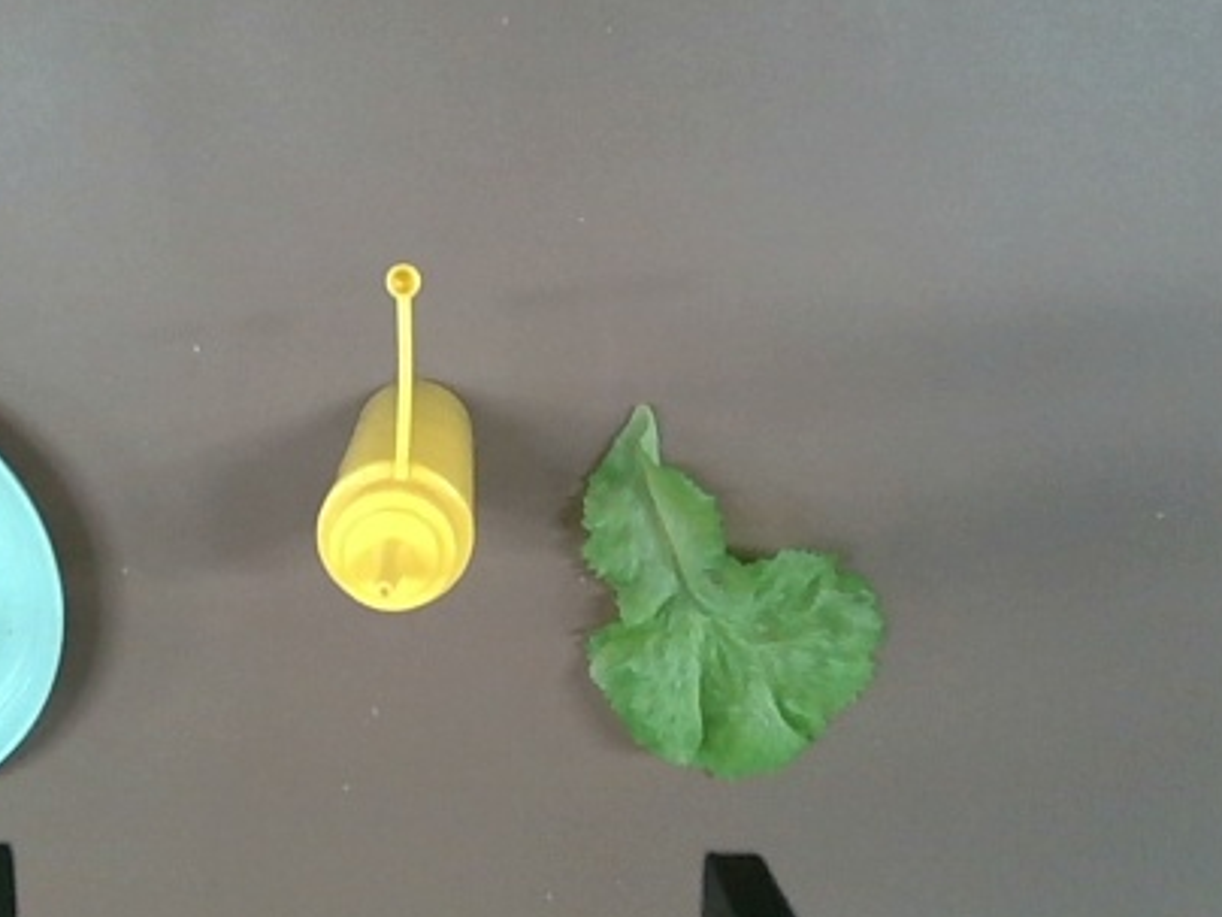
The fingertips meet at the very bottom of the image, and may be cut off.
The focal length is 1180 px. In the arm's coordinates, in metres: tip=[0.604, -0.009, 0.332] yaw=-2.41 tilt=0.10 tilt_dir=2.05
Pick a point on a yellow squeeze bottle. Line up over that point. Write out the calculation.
Yellow squeeze bottle: pixel (394, 522)
Spot straight below the gripper: (417, 530)
Offset right in the picture ≈ -0.007 m
Offset up in the picture ≈ 0.003 m
Picture right, in the arm's axes = (cos(yaw), sin(yaw)) = (cos(-2.41), sin(-2.41)) = (-0.744, -0.668)
Picture up, in the arm's axes = (-sin(yaw), cos(yaw)) = (0.668, -0.744)
Move = offset right × picture right + offset up × picture up = -0.007 × (-0.744, -0.668) + 0.003 × (0.668, -0.744) = (0.007, 0.002) m
Target = tip + move = (0.604, -0.009) + (0.007, 0.002) = (0.611, -0.007) m
Length of the move = √(0.007² + 0.002²) = 0.007 m
Lined up before moving (within 0.02 m)? 0.007 < 0.02, so yes
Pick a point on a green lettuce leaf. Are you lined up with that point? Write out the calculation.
Green lettuce leaf: pixel (730, 658)
Spot straight below the gripper: (417, 530)
Offset right in the picture ≈ 0.127 m
Offset up in the picture ≈ -0.098 m
Picture right, in the arm's axes = (cos(yaw), sin(yaw)) = (cos(-2.41), sin(-2.41)) = (-0.744, -0.668)
Picture up, in the arm's axes = (-sin(yaw), cos(yaw)) = (0.668, -0.744)
Move = offset right × picture right + offset up × picture up = 0.127 × (-0.744, -0.668) + (-0.098) × (0.668, -0.744) = (-0.160, -0.012) m
Target = tip + move = (0.604, -0.009) + (-0.160, -0.012) = (0.444, -0.021) m
Length of the move = √((-0.160)² + (-0.012)²) = 0.160 m
Lined up (within 0.02 m)? 0.160 ≥ 0.02, so no
